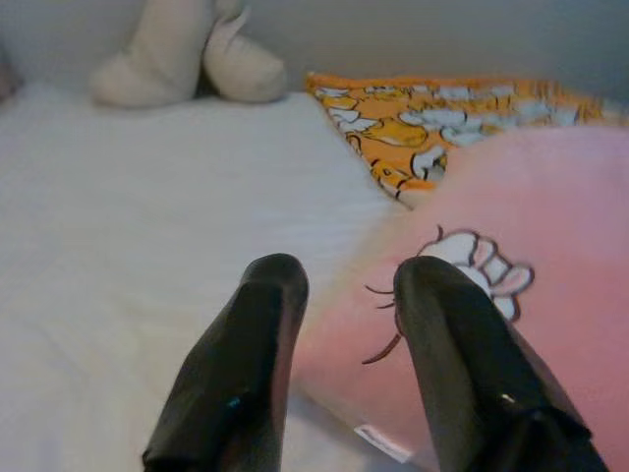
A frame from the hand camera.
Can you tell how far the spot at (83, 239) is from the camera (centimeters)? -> 46.9 cm.
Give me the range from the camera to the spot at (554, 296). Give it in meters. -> 0.208 m.
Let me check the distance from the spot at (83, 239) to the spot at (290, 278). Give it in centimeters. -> 47.0 cm.
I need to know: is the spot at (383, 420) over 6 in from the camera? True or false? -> True.
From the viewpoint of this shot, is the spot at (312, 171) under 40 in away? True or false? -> True.
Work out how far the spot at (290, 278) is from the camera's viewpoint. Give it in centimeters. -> 8.8 cm.
